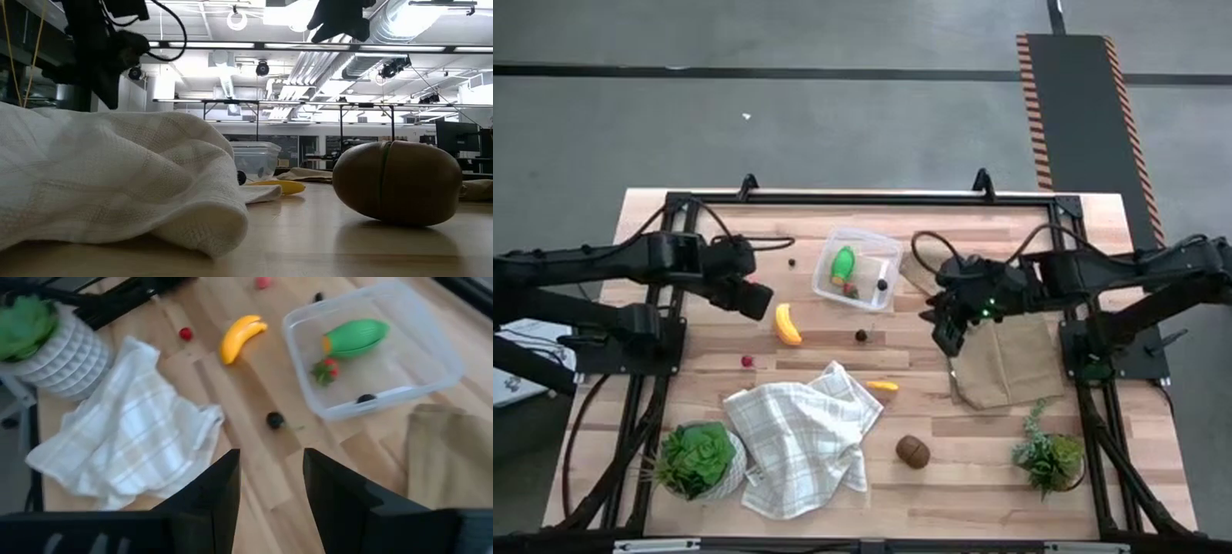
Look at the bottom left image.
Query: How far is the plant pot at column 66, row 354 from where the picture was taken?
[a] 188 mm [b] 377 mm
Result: b
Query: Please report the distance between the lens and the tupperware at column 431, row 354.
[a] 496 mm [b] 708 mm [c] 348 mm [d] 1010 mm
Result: c
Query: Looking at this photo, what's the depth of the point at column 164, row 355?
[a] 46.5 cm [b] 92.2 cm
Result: a
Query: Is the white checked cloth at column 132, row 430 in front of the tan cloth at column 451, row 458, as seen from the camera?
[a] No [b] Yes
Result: a
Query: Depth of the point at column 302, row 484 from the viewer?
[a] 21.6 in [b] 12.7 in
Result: b
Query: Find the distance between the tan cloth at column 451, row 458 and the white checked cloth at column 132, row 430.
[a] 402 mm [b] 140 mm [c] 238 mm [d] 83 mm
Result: a
